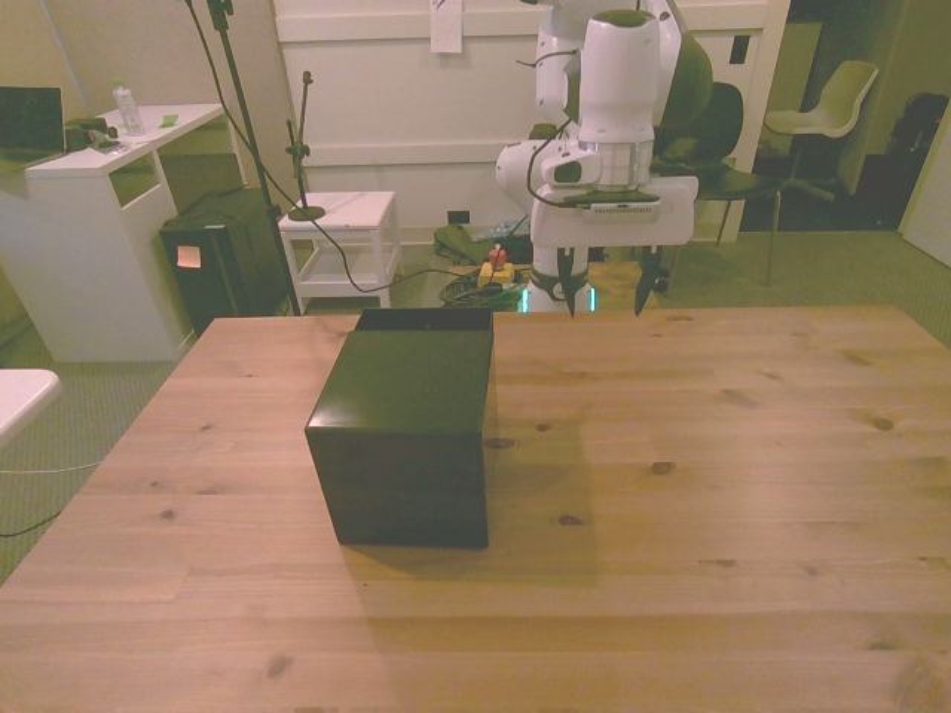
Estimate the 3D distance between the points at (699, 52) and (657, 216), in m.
0.195
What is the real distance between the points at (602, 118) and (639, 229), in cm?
14.0
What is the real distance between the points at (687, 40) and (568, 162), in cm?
22.3
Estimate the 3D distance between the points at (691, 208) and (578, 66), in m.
0.211
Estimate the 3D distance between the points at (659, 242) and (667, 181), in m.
0.072
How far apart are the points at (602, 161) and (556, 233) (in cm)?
10.1
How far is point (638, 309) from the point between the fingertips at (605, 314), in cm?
4.2
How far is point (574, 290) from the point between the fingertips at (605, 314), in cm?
5.9
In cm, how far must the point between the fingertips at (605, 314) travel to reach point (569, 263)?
9.1
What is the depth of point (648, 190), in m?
0.681
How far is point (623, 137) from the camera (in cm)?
63.3
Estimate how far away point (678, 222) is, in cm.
69.6
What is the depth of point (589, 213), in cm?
69.9
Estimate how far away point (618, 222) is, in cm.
69.9
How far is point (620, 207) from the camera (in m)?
0.694
